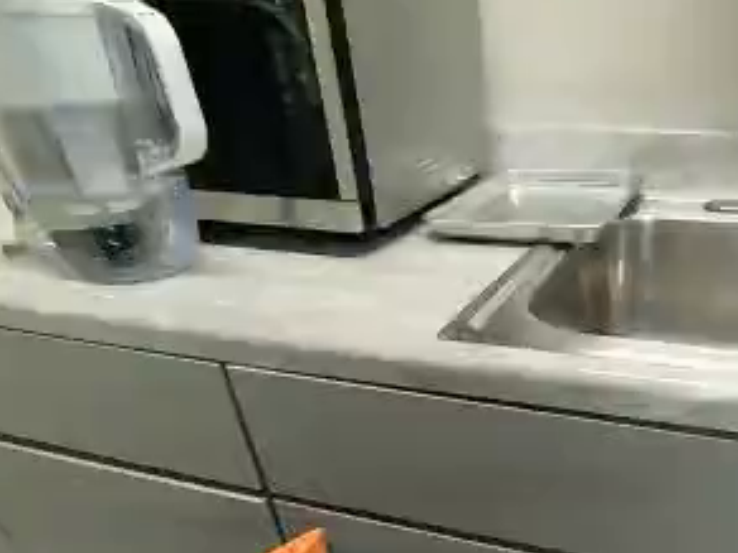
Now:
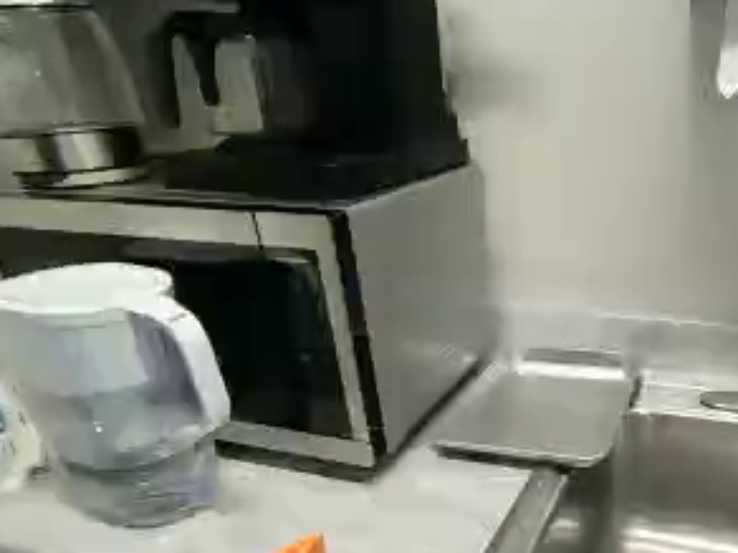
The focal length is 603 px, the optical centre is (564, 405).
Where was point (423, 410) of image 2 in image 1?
[416, 206]
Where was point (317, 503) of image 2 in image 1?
[304, 268]
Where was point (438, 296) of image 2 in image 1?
[429, 76]
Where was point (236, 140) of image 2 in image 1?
out of view
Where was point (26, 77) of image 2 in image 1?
out of view
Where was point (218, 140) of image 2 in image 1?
out of view
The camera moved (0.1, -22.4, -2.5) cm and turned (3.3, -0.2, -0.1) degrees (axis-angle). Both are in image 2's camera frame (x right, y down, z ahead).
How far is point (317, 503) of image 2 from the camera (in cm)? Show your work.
Match in image 1: (304, 268)
Lens distortion: small
Corrected for the turn = (304, 268) rotated by (-3.3, 0.2, 0.1) degrees = (310, 304)
Parallax in y = 304 - 503 = -199 px
Pixels from centre = 304 - 405 = -101 px
Depth = (focal length · move down - pixels from centre · move ahead) / parallax = (603 · (-22.4) - (-101) · (-2.5)) / (-199) = (-13507.2 - 252.5) / (-199) = -13759.7 / (-199) = 69.1 cm
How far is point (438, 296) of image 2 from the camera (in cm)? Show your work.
Match in image 1: (429, 76)
Lens distortion: small
Corrected for the turn = (429, 76) rotated by (-3.3, 0.2, 0.1) degrees = (436, 120)
Parallax in y = 120 - 296 = -176 px
Pixels from centre = 120 - 405 = -285 px
Depth = (focal length · move down - pixels from centre · move ahead) / parallax = (603 · (-22.4) - (-285) · (-2.5)) / (-176) = (-13507.2 - 712.5) / (-176) = -14219.7 / (-176) = 80.8 cm
